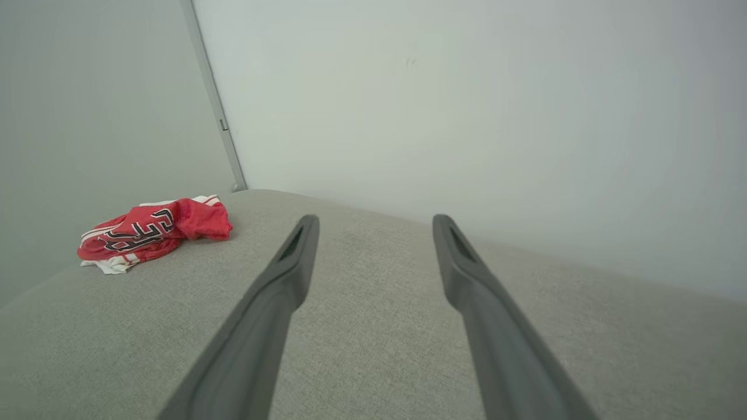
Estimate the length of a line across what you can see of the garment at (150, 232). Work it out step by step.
True size ≈ 23.0 cm
Opposite edges: (78, 256), (224, 208)
Apparent size = √((224 − 78)² + (256 − 208)²) = 154 px
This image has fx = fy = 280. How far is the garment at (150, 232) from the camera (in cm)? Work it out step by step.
Distance from the camera = focal length × true size / apparent size = 280 × 23.0 / 154 = 41.8 cm
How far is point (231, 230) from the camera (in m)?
0.487
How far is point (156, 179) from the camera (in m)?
0.795
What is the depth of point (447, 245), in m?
0.088
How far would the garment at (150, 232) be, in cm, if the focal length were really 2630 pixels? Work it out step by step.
Distance from the camera = focal length × true size / apparent size = 2630 × 23.0 / 154 = 392.8 cm
